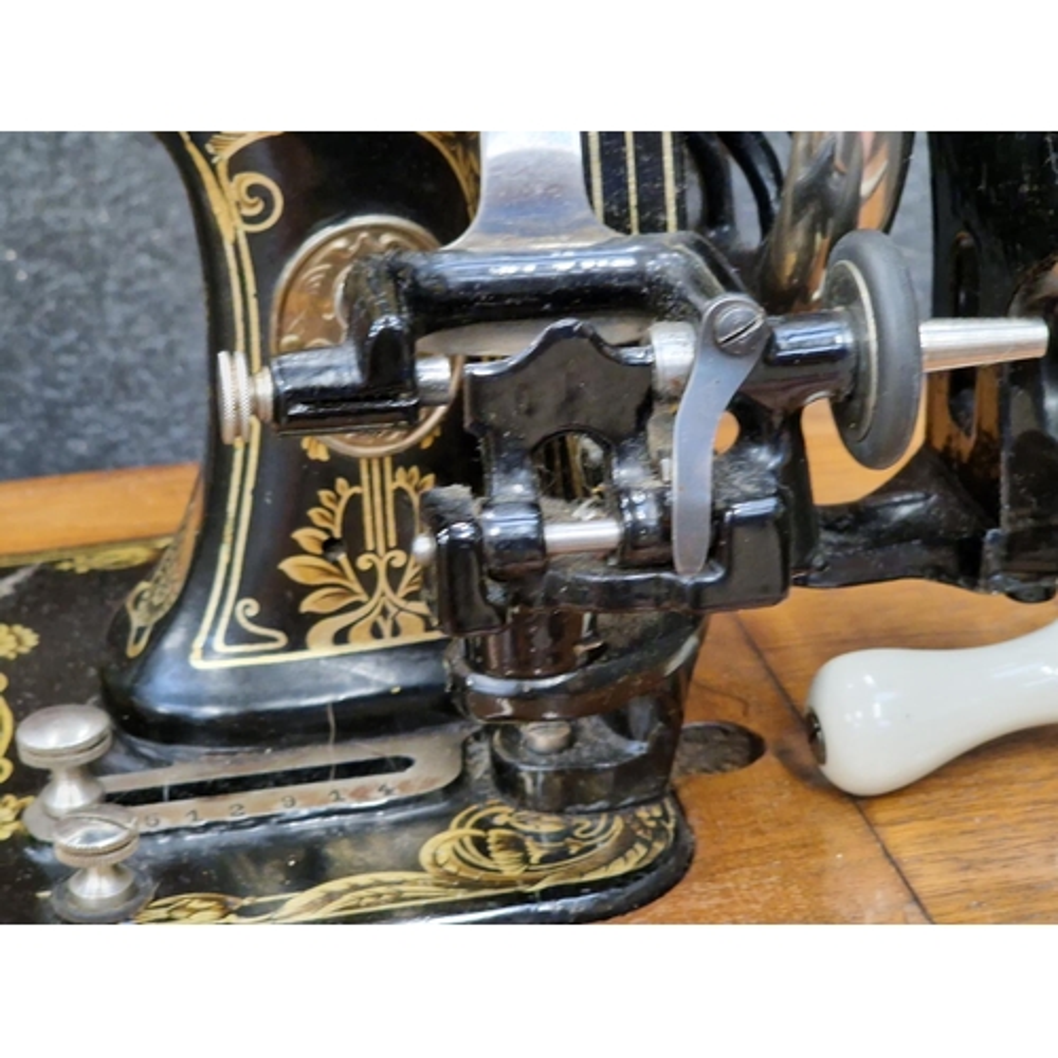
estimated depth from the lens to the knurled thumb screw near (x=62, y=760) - 383 millimeters
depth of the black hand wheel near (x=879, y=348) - 326 millimeters
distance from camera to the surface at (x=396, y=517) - 405 millimeters
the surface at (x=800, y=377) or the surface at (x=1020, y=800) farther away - The surface at (x=1020, y=800)
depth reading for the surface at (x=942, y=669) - 400 millimeters
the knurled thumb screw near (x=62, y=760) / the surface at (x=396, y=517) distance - 67 millimeters
